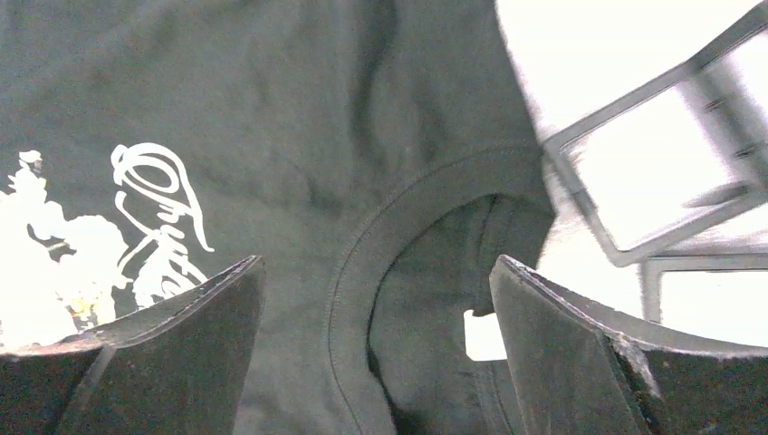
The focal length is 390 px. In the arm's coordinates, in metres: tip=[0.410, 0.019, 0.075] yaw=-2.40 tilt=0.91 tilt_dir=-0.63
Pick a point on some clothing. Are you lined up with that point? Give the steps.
Clothing: at (297, 131)
Going straight down, the gripper lands at: (411, 248)
Offset right in the picture ≈ -0.070 m
Offset up in the picture ≈ 0.069 m
Picture right, in the arm's axes = (cos(yaw), sin(yaw)) = (cos(-2.40), sin(-2.40)) = (-0.737, -0.675)
Picture up, in the arm's axes = (-sin(yaw), cos(yaw)) = (0.675, -0.737)
Move = offset right · picture right + offset up · picture up = -0.070 · (-0.737, -0.675) + 0.069 · (0.675, -0.737) = (0.098, -0.004) m
Goal = tip + move = (0.410, 0.019) + (0.098, -0.004) = (0.508, 0.015) m
Length of the move = √(0.098² + (-0.004)²) = 0.098 m
Lined up (within 0.02 m)? 0.098 ≥ 0.02, so no
